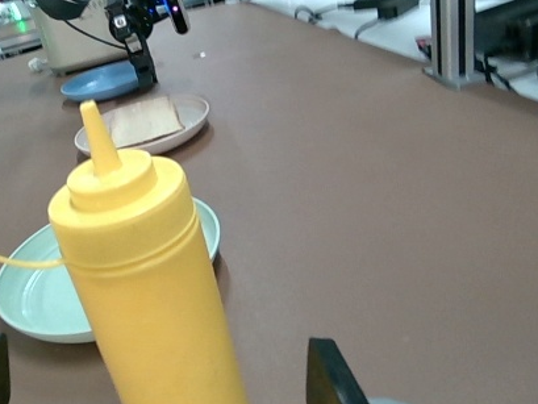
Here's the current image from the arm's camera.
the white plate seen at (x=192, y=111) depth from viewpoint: 0.76 m
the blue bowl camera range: 1.05 m
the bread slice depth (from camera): 0.75 m
